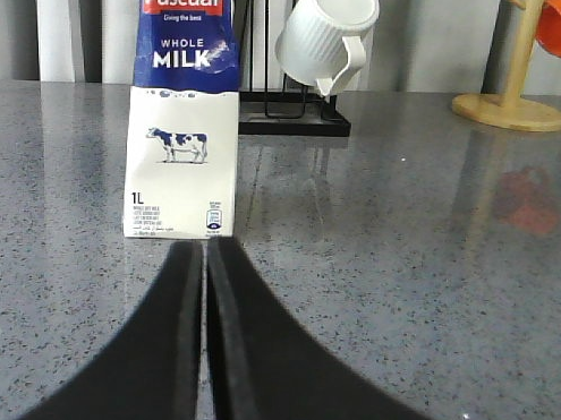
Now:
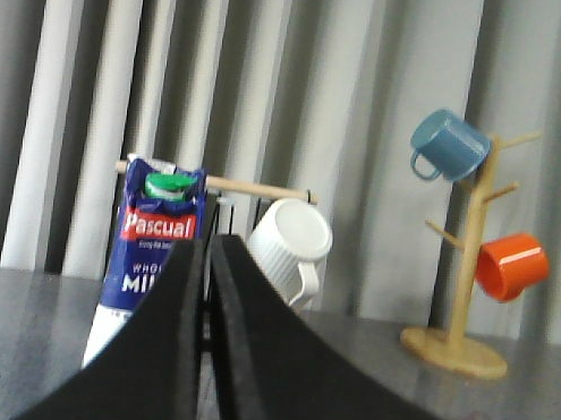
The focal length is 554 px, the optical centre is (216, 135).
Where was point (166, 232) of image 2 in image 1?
[192, 4]
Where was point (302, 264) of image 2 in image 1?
[346, 37]
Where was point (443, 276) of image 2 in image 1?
[499, 42]
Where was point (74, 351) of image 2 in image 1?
[122, 143]
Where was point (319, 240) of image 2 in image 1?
[364, 10]
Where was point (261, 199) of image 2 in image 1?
out of view
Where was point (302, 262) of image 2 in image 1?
[346, 35]
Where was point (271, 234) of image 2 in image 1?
[312, 10]
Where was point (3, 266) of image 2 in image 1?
[44, 78]
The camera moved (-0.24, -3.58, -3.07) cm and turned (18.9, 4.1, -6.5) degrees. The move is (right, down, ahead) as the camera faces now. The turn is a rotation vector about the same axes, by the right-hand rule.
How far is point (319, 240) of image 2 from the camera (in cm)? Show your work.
Same point in image 1: (364, 10)
Lens distortion: small
Without the rotation = (364, 10) rotated by (-18.9, -4.1, 6.5) degrees = (323, 210)
Shift in y = 210 - 240 = -30 px
Pixels from centre = 210 - 135 = 75 px
Depth = (focal length · move down - pixels from centre · move ahead) / shift = (554 · (-3.58) - 75 · (-3.07)) / (-30) = (-1983.32 - (-230.25)) / (-30) = -1753.07 / (-30) = 58.4 cm
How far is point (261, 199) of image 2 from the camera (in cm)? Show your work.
Same point in image 1: out of view, so can't triangulate
Depth ≈ 69.9 cm
